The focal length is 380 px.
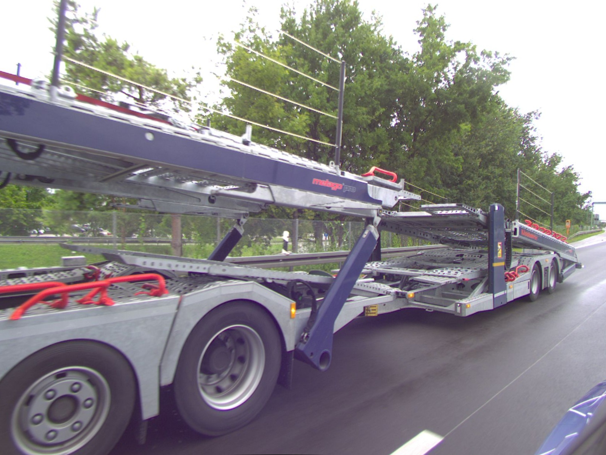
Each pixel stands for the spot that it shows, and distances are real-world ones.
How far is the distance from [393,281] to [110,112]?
704cm

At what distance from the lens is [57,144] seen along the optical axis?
194cm

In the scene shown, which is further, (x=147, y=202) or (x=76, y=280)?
(x=147, y=202)

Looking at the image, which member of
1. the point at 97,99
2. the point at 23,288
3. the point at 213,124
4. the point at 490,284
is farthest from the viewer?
the point at 490,284

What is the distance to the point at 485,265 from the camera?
7.01m

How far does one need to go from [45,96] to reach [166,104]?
0.65m

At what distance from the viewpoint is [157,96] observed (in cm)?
227

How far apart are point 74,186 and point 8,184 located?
0.60m

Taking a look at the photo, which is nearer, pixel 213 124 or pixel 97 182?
pixel 213 124

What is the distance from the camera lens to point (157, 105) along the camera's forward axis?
2.28 meters

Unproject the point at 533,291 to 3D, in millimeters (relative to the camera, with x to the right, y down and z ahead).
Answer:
(4540, 1211, 7765)

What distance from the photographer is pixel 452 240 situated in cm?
1071

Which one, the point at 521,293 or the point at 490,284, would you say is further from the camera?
the point at 521,293

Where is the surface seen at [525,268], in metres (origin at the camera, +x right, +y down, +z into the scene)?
(4.42, 0.78, 7.82)

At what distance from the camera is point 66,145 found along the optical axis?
2.01 metres

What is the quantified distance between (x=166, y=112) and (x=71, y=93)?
0.53 metres

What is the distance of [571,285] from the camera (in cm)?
977

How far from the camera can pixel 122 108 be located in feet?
7.03

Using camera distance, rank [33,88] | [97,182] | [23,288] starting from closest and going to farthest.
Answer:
1. [33,88]
2. [23,288]
3. [97,182]

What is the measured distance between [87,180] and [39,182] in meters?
0.46

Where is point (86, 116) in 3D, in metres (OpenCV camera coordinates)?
(-1.20, -0.59, 2.01)

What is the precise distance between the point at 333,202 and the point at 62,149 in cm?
216

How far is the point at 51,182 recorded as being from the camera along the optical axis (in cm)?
387
